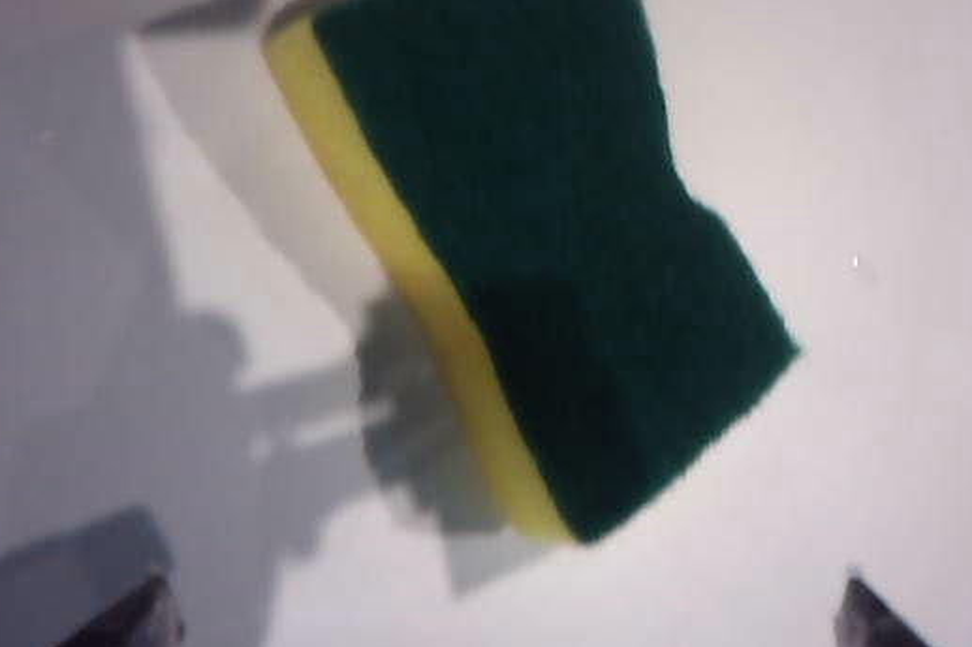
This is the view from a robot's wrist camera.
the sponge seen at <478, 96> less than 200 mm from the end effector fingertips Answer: yes
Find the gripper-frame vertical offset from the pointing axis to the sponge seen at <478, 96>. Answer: up: 31 mm
